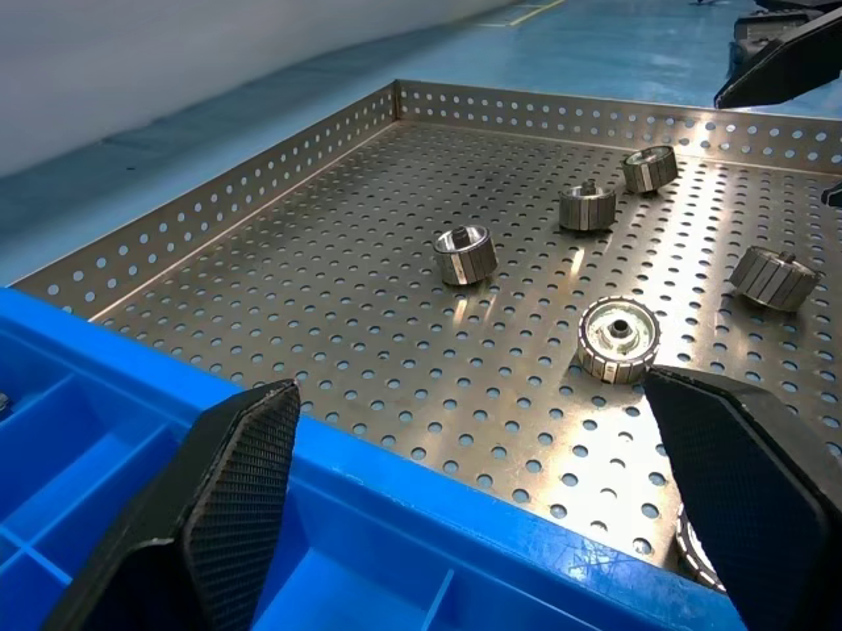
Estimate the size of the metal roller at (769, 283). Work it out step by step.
True size ≈ 3.4 cm
Endpoints: (757, 303), (790, 254)
Size in pixels = √((790 - 757)² + (303 - 254)²) = 59 px
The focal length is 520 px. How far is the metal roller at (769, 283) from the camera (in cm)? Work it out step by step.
Distance from the camera = focal length × true size / size in pixels = 520 × 3.4 / 59 = 30.0 cm
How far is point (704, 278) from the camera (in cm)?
33.1
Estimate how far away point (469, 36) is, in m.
0.849
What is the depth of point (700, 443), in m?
0.084
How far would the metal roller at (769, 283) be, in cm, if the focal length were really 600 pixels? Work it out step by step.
Distance from the camera = focal length × true size / size in pixels = 600 × 3.4 / 59 = 34.6 cm
